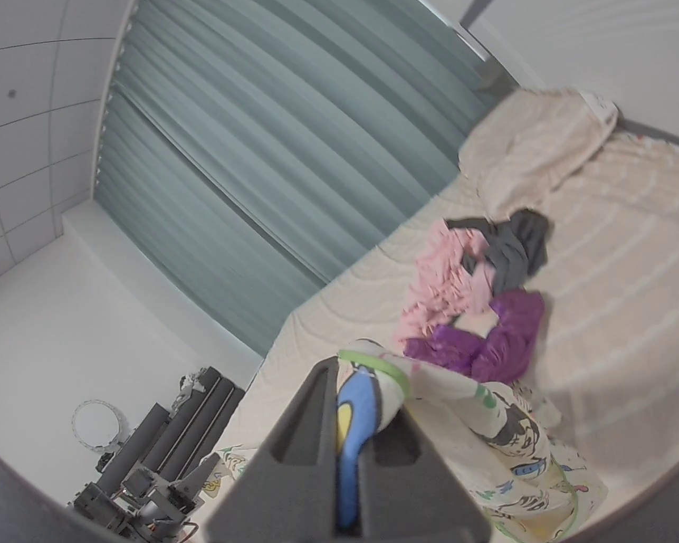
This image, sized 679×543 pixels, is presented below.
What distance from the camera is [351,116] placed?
4.389 ft

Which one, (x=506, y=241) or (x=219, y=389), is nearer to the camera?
(x=506, y=241)

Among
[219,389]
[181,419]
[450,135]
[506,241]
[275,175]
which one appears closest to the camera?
[506,241]

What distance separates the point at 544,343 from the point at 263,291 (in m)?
2.220

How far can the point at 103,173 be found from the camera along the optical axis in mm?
2228

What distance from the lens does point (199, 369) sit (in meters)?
2.835

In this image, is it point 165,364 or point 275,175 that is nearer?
point 275,175

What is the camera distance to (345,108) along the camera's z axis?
131.7 cm

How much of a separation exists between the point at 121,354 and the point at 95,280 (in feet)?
2.964

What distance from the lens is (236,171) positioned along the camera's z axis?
68.71 inches

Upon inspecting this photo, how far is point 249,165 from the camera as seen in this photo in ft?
5.542

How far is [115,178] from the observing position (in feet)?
7.213

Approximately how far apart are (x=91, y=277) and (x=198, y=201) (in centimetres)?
191.7

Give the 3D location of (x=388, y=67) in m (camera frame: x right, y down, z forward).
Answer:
(0.260, -1.026, 1.137)

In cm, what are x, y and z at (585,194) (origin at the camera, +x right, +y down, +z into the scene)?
(52.3, -13.7, 44.0)

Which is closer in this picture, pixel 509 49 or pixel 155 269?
pixel 509 49

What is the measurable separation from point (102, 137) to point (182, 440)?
9.841ft

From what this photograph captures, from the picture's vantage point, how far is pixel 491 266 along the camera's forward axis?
0.518 meters

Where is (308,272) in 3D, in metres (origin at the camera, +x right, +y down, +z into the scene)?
(-0.238, 0.007, 2.092)

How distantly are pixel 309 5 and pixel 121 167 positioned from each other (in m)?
2.301

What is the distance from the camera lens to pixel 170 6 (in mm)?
1098

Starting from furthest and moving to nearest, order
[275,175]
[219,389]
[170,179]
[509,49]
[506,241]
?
[219,389] → [170,179] → [275,175] → [509,49] → [506,241]

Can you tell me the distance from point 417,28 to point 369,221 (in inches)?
44.79
